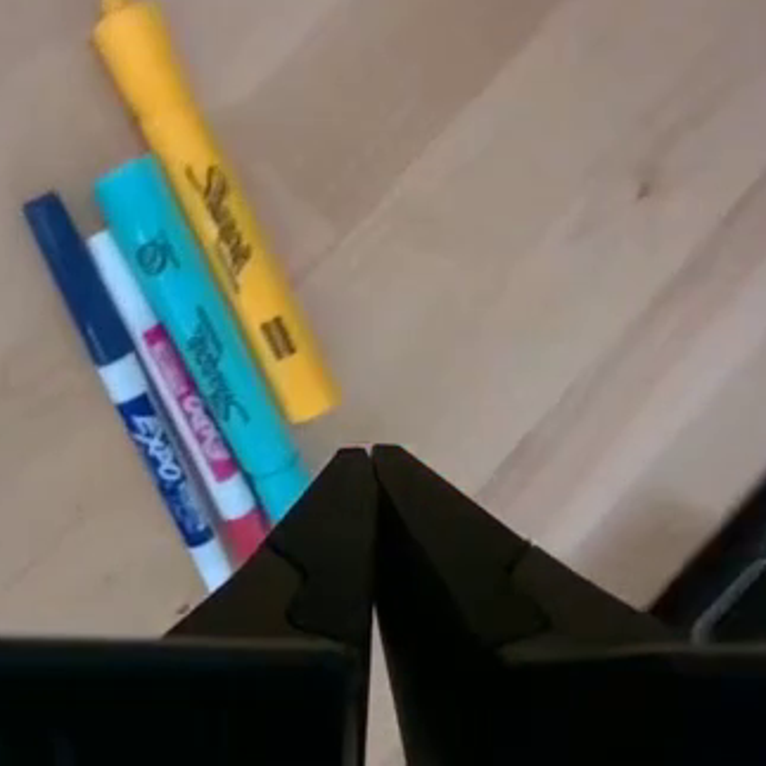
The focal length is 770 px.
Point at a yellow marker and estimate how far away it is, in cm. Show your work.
Pixel: (131, 39)
Opposite edges: (187, 217), (240, 191)
Span in pixels = √((240 - 187)² + (217 - 191)²) = 59 px
True span ≈ 1.5 cm
Depth = focal length · true span / span in pixels = 770 · 1.5 / 59 = 19.6 cm
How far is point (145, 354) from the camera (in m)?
0.208
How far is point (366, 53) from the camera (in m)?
0.218
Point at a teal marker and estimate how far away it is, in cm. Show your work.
Pixel: (136, 200)
Opposite edges: (184, 350), (235, 325)
Span in pixels = √((235 - 184)² + (350 - 325)²) = 57 px
True span ≈ 1.5 cm
Depth = focal length · true span / span in pixels = 770 · 1.5 / 57 = 20.3 cm
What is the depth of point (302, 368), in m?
0.212
